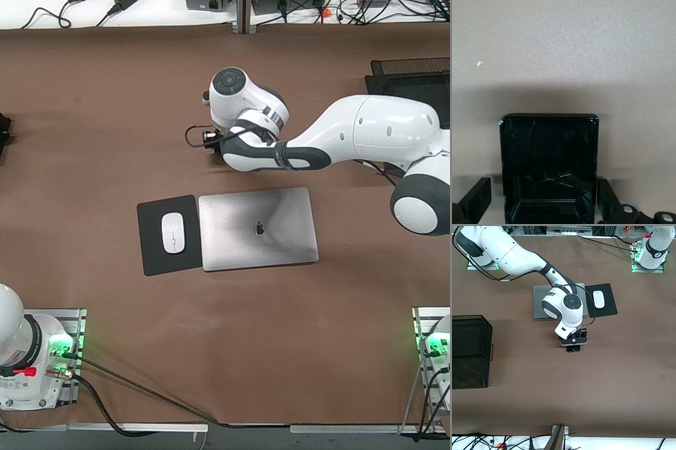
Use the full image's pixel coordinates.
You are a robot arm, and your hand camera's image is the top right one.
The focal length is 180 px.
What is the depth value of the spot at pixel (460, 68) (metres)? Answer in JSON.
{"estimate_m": 0.128}
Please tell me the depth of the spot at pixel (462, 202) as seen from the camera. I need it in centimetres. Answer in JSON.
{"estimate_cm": 11.1}
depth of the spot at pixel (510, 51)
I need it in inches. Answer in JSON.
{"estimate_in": 5.0}
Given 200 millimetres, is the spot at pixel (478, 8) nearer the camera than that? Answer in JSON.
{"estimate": true}
